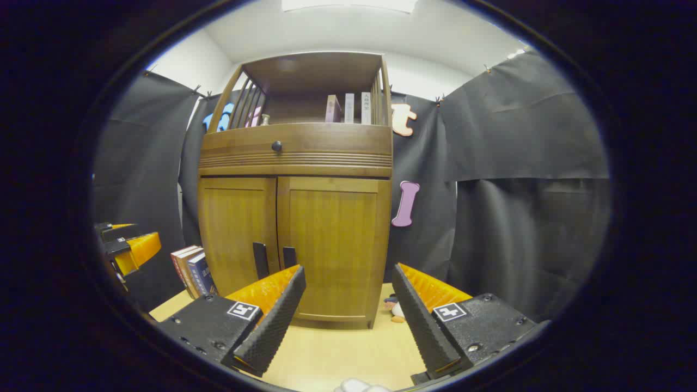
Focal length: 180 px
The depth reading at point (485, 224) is 658 millimeters.
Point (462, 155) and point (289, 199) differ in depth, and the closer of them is point (289, 199).
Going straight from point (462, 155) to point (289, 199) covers 971 millimeters.
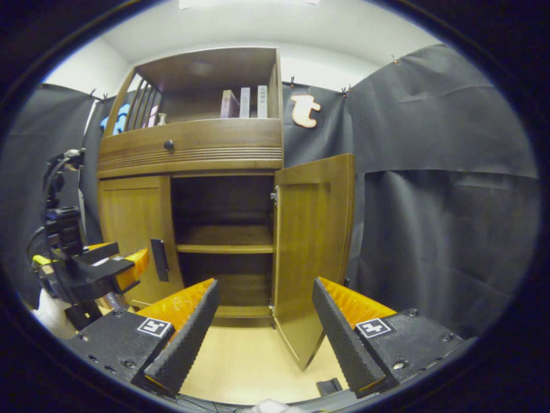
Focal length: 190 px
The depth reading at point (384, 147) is 765 millimeters.
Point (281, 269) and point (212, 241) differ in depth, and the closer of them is point (281, 269).
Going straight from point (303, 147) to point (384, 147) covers 461 millimeters.
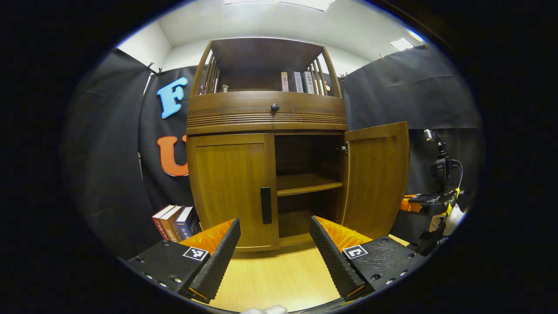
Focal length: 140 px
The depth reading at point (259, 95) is 384 millimeters.
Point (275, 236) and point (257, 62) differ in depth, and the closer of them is point (275, 236).
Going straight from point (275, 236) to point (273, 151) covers 355 millimeters.
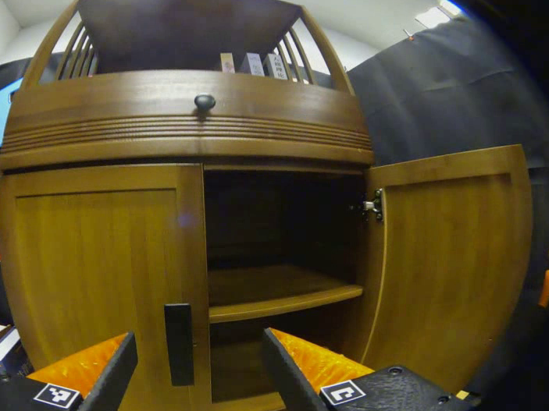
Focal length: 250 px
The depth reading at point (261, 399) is 372 millimeters.
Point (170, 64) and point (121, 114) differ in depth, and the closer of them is point (121, 114).
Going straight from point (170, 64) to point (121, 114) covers 553 millimeters.
